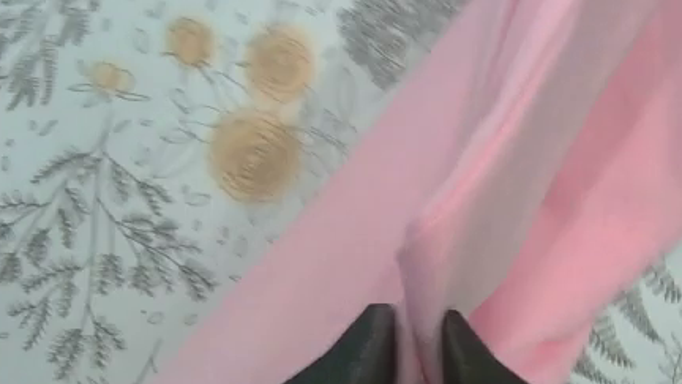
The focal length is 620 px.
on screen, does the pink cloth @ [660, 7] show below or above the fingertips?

Above.

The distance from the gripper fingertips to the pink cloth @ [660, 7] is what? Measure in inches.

7.9in.

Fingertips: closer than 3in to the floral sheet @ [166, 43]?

No.

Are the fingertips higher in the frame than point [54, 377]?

Yes.

